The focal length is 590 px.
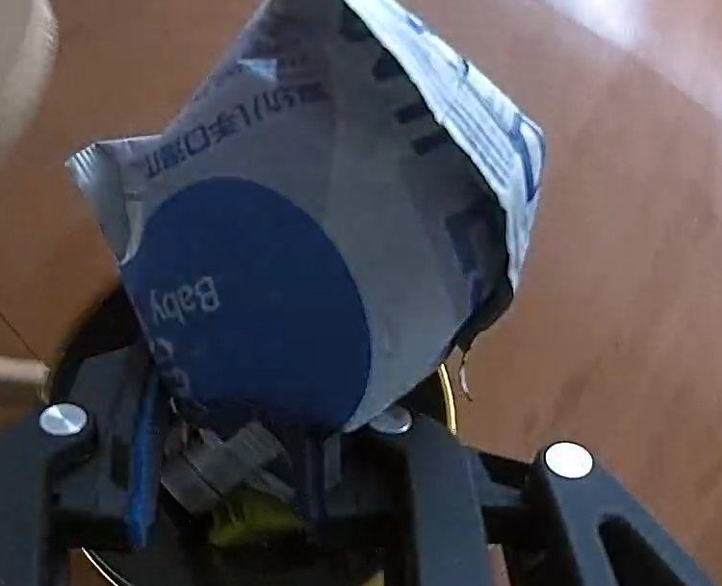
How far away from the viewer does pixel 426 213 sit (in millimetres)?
75

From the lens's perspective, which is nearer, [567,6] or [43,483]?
[43,483]

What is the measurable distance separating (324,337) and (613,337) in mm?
606

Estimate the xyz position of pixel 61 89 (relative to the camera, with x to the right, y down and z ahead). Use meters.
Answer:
(-0.398, -0.266, 0.680)

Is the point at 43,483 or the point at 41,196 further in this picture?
the point at 41,196

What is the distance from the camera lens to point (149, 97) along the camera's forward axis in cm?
68.1

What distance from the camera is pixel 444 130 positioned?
7.1 cm

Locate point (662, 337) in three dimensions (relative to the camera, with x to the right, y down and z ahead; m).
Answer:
(0.347, 0.066, 0.613)

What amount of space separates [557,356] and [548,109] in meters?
0.31

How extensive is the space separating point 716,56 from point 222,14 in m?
0.77

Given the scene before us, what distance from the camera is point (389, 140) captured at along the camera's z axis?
0.07 meters

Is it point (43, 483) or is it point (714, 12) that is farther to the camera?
point (714, 12)

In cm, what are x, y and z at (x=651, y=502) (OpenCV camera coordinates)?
(32.0, 23.7, 55.7)

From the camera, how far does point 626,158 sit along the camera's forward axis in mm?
682

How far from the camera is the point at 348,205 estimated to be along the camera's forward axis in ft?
0.24

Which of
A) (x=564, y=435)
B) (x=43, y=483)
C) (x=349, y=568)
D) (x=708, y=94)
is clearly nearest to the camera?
(x=43, y=483)

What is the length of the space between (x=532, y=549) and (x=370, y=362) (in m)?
0.04

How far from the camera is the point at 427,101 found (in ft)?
0.23

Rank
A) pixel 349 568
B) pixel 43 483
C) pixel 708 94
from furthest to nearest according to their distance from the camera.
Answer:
pixel 708 94 → pixel 349 568 → pixel 43 483

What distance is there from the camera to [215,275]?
0.08 meters

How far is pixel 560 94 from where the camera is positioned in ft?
2.32

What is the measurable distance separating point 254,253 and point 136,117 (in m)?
0.68

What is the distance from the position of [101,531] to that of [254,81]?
0.07 meters
